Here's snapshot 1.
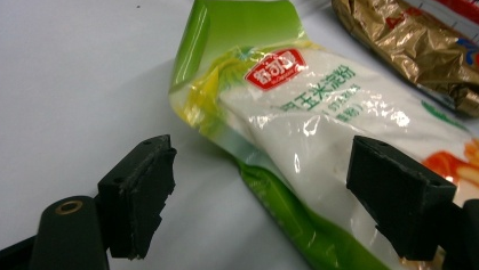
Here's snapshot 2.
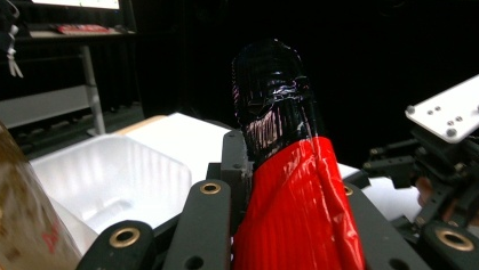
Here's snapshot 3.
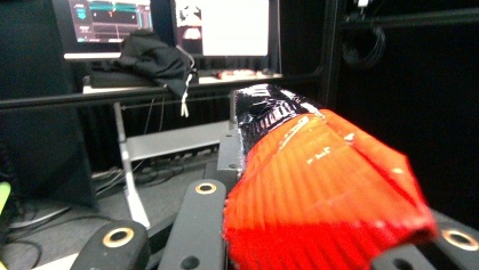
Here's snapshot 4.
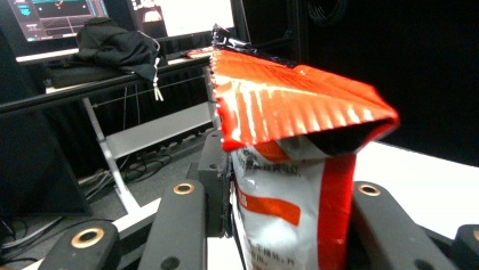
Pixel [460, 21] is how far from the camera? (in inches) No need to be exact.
34 in
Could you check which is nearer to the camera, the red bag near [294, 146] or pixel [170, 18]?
the red bag near [294, 146]
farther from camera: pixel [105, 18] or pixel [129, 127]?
pixel [129, 127]
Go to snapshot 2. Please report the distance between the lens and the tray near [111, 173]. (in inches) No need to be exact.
12 in
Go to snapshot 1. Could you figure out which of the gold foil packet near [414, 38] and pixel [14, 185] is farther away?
the gold foil packet near [414, 38]
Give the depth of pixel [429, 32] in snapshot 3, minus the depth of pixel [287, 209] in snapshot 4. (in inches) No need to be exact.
36 in
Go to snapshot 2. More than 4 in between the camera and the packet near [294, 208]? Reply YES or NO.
NO
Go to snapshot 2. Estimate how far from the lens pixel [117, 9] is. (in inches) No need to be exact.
63 in
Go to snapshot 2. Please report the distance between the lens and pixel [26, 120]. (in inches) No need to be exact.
54 in
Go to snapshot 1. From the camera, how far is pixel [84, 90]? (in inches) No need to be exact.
6 in
